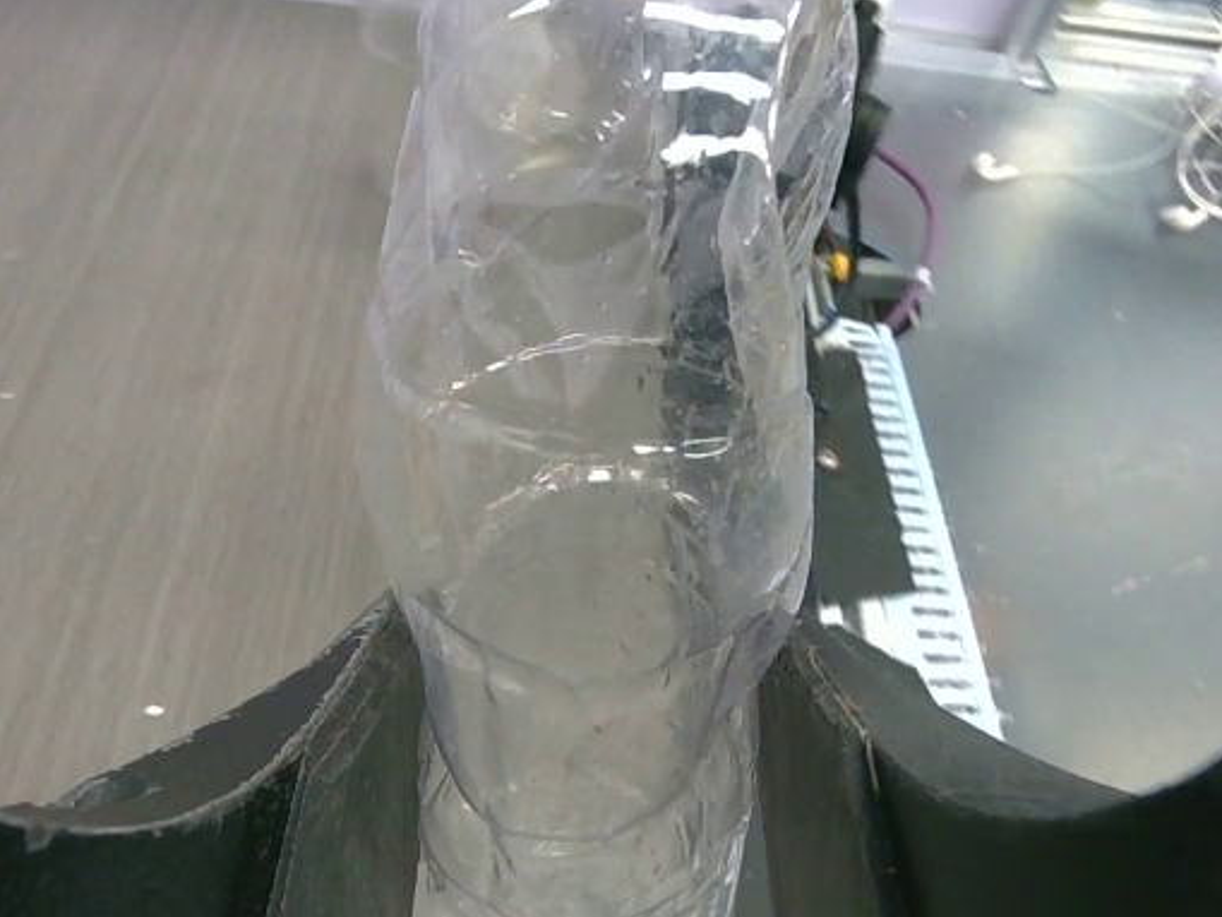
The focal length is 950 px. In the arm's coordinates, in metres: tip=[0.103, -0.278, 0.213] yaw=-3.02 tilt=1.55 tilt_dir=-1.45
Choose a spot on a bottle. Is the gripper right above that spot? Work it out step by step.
Bottle: at (589, 423)
Where the gripper would land: (593, 615)
Error right in the image ≈ -0.006 m
Error up in the image ≈ -0.012 m, after correcting for the viewing angle (in raw pixels, the point is above the landing spot)
Image right, in the arm's axes = (cos(yaw), sin(yaw)) = (cos(-3.02), sin(-3.02)) = (-0.993, -0.121)
Image up, in the arm's axes = (-sin(yaw), cos(yaw)) = (0.121, -0.993)
Move = error right × image right + error up × image up = -0.006 × (-0.993, -0.121) + (-0.012) × (0.121, -0.993) = (0.005, 0.013) m
Goal = tip + move = (0.103, -0.278) + (0.005, 0.013) = (0.108, -0.265) m
Length of the move = √(0.005² + 0.013²) = 0.014 m
Lined up (within 0.02 m)? 0.014 < 0.02, so yes
